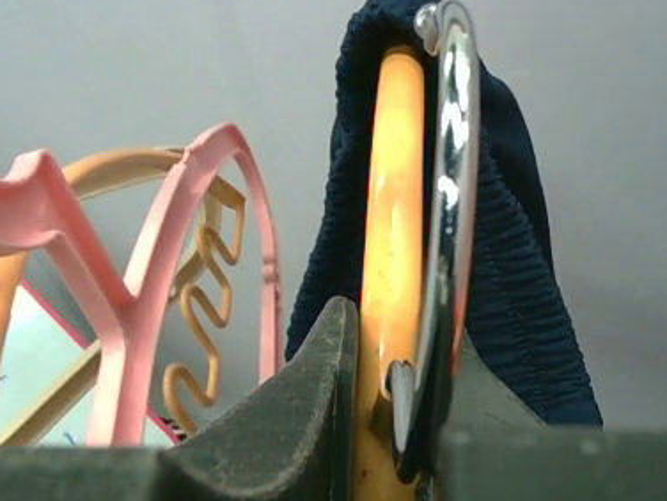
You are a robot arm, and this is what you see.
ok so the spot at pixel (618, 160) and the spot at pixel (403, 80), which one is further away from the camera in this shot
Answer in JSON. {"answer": "spot at pixel (618, 160)"}
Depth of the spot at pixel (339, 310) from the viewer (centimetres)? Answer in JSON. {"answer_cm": 13.3}
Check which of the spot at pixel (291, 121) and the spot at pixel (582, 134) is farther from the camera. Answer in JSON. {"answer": "spot at pixel (291, 121)"}
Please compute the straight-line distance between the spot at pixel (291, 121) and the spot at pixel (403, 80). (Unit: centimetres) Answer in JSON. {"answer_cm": 39.2}
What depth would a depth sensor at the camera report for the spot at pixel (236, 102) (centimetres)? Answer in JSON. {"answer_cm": 55.0}
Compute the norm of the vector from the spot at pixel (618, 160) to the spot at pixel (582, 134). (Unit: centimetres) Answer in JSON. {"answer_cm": 2.4}
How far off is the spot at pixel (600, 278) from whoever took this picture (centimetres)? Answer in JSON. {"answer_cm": 45.0}
